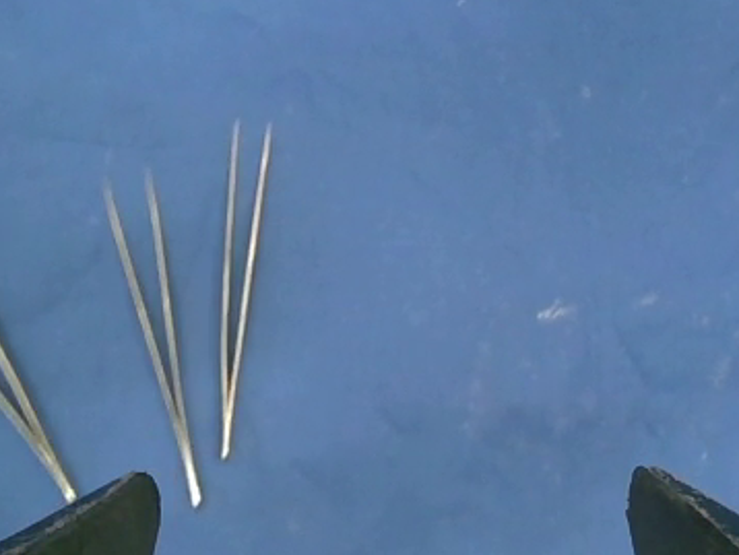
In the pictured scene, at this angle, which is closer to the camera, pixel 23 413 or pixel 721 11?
pixel 23 413

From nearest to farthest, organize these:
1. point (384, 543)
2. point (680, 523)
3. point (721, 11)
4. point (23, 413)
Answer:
point (680, 523) → point (23, 413) → point (384, 543) → point (721, 11)

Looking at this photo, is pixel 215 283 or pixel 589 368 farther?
pixel 589 368

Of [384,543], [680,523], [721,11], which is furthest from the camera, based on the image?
[721,11]

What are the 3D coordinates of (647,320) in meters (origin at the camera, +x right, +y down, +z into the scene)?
(0.125, 0.019, 0.353)

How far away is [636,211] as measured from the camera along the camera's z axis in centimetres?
35.4

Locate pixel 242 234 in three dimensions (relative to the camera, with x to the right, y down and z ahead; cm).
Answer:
(-4.9, -1.6, 32.5)

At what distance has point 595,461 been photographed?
0.351m

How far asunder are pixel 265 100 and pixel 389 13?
6.3cm

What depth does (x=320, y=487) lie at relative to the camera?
0.328m

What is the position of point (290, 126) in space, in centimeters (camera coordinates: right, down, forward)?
(-3.1, -5.9, 32.9)

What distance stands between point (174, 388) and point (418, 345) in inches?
3.88

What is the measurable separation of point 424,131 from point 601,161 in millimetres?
81

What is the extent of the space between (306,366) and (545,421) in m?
0.107

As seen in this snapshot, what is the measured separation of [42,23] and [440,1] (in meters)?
0.153

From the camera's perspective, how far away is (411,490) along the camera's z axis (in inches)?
13.17

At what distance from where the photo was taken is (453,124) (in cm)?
34.1

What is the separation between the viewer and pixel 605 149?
35.4 cm

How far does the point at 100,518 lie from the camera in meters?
0.123

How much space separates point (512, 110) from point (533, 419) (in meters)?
0.133

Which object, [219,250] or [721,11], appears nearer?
[219,250]

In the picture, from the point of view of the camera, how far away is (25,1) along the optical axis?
1.024ft

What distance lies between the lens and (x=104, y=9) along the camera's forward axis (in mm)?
317
